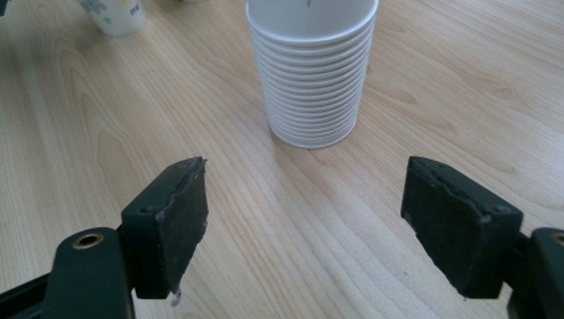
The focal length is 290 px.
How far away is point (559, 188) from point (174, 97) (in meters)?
0.298

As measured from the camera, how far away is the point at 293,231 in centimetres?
18.9

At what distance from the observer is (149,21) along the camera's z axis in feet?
1.094

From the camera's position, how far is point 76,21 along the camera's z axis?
34.8 cm

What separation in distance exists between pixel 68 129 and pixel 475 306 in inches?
13.03

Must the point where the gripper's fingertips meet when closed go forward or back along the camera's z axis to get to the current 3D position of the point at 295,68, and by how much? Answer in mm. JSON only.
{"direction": "forward", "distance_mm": 44}

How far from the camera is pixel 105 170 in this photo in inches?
9.04

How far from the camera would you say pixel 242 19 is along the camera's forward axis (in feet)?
1.043

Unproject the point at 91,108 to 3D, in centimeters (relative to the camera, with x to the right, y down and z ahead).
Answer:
(-17.8, -4.7, 26.8)

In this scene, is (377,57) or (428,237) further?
(377,57)

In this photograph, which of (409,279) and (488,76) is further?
(488,76)

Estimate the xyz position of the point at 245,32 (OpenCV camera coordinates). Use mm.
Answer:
(-38, -134, 305)

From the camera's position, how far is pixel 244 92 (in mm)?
259

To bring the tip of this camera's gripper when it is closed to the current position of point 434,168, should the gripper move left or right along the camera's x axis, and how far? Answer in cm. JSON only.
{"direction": "right", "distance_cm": 3.7}

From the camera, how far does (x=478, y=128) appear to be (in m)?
0.216

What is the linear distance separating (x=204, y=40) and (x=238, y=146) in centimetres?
14.6

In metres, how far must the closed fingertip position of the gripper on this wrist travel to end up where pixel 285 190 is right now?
0.094

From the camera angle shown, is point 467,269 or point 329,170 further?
point 329,170

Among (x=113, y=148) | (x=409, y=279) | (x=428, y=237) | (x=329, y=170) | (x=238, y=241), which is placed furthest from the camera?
(x=113, y=148)

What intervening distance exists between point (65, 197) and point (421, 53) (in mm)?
322

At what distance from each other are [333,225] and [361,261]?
0.027 meters

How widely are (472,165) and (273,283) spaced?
15.8 centimetres

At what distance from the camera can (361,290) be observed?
0.167 meters

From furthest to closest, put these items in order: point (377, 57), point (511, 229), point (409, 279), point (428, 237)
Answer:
point (377, 57), point (409, 279), point (428, 237), point (511, 229)

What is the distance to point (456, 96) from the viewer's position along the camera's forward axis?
0.767 ft

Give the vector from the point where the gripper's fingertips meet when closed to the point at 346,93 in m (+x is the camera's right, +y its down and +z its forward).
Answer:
(0.032, -0.047, 0.068)

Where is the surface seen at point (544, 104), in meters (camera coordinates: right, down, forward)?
(0.203, -0.042, 0.222)
